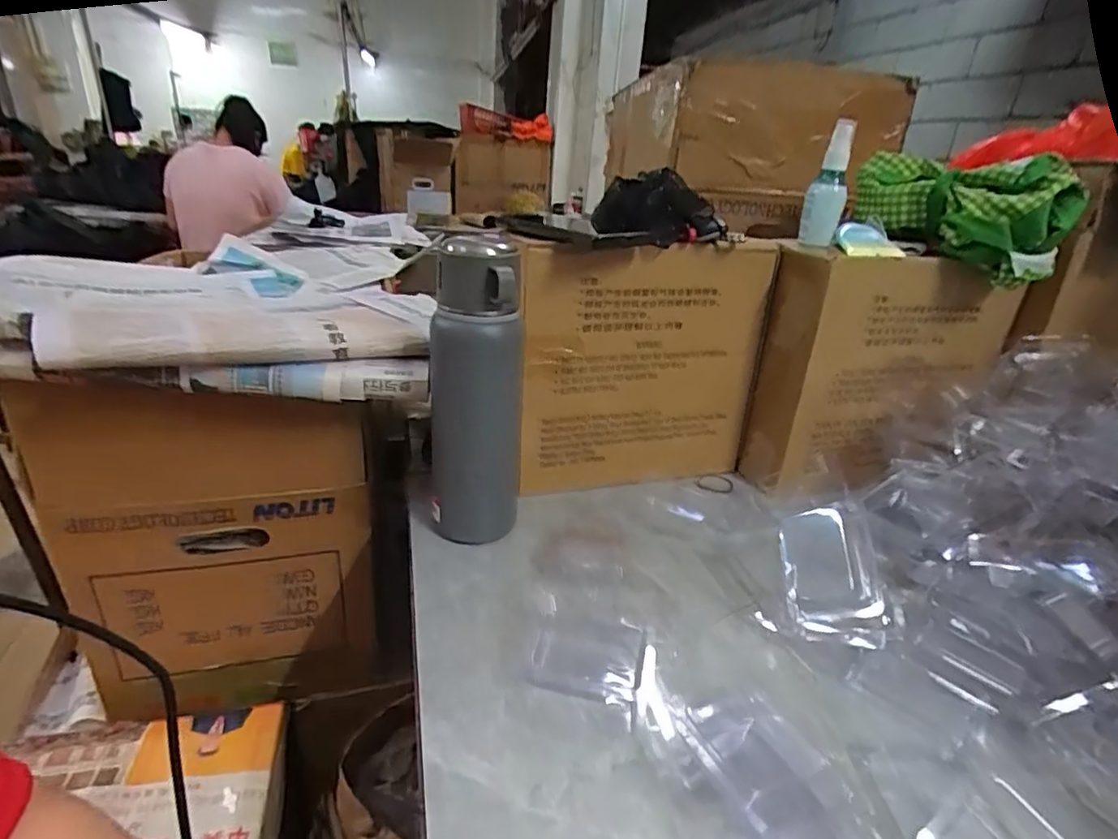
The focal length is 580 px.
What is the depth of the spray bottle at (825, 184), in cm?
60.6
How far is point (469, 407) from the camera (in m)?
0.48
